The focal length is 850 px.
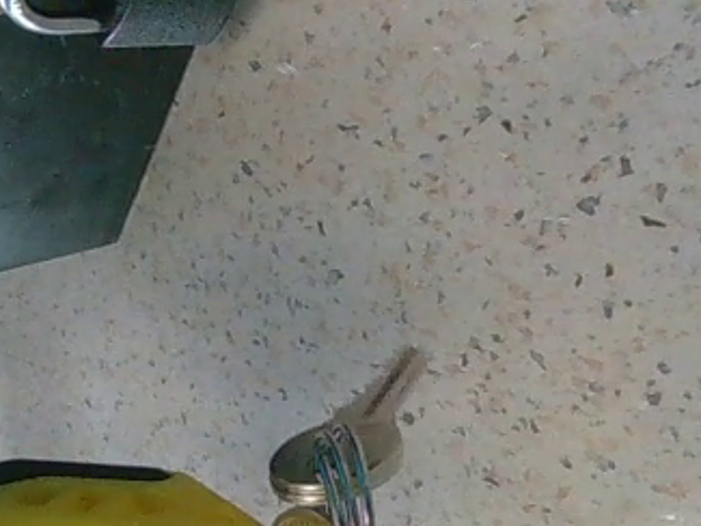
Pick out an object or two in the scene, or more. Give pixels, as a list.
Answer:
- key ring (344, 490)

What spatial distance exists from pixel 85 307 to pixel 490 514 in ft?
0.605

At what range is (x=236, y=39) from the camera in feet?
0.676

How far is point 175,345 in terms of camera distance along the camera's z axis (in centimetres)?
26.5

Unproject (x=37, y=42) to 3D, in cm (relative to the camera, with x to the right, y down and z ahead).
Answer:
(-6.9, -4.9, 18.6)

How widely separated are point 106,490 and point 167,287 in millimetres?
114

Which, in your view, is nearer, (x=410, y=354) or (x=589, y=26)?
(x=589, y=26)

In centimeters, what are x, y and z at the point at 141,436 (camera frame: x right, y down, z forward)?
(-7.4, 6.2, 29.9)

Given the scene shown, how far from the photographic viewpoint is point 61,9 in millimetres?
174

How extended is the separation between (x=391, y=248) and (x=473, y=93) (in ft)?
0.135

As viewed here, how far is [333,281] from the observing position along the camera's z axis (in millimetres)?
201

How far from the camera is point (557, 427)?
0.162m

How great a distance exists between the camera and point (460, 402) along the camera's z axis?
18.0cm

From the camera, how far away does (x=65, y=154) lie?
224 mm

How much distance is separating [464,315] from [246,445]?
102 mm

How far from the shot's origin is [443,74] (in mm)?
162

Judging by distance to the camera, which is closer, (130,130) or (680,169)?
(680,169)

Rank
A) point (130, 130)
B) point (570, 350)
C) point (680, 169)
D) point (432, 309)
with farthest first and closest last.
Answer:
point (130, 130) > point (432, 309) > point (570, 350) > point (680, 169)
